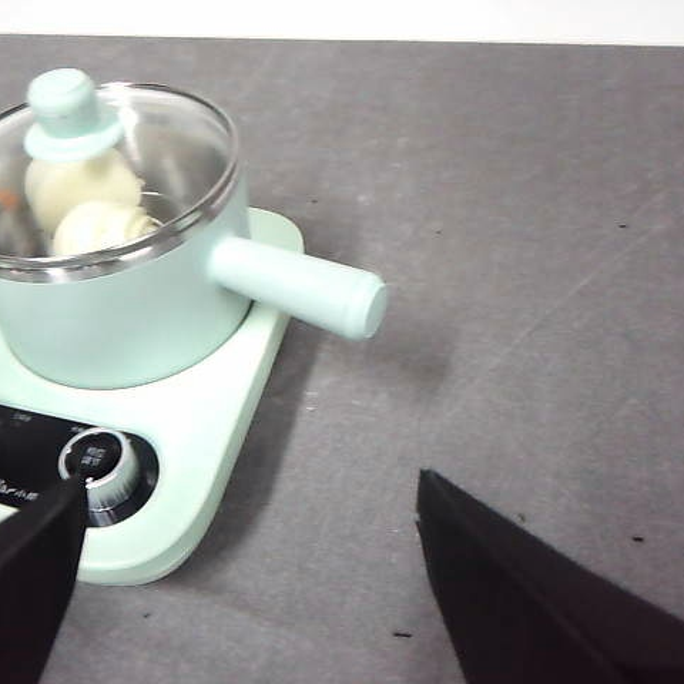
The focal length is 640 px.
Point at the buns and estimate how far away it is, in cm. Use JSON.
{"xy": [89, 207], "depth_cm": 34.6}
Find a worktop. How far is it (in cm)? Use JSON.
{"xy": [525, 213], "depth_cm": 48.4}
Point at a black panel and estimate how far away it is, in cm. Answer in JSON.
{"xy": [26, 463], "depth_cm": 31.4}
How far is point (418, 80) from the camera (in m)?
0.636
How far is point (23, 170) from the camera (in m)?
0.371
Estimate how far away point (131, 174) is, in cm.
37.9
